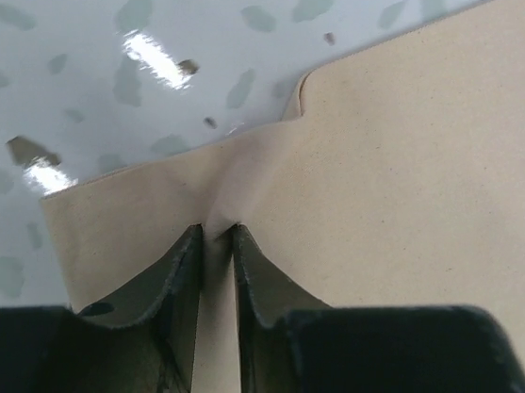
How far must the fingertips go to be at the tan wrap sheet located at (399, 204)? 0.081 m
